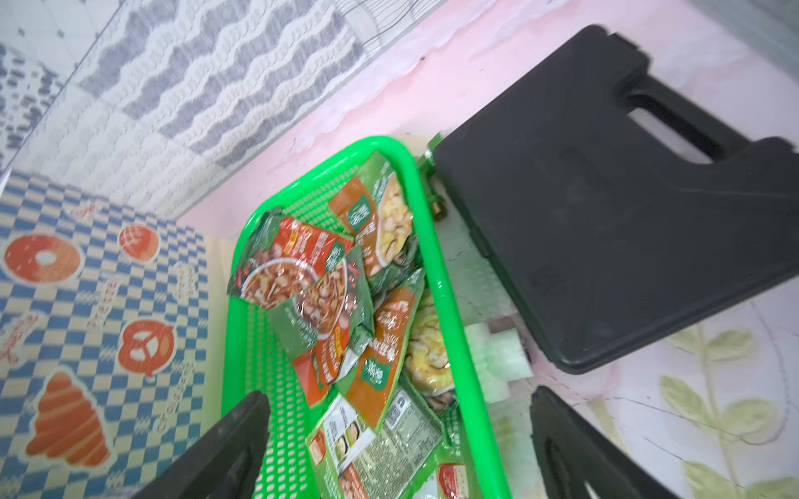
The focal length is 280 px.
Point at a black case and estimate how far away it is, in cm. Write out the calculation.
Position in the image: (625, 240)
Endpoints: (548, 57), (708, 315)
Span in pixels = √((708 - 548)² + (315 - 57)²) = 304 px
Physical span ≈ 23.3 cm
Depth = focal length × physical span / span in pixels = 280 × 23.3 / 304 = 21.5 cm
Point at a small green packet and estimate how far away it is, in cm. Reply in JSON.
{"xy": [367, 385], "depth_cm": 28.5}
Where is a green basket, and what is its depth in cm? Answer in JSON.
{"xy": [259, 368], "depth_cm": 32.1}
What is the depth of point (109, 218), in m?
0.287
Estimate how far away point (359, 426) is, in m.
0.273
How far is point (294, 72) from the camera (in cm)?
52.5
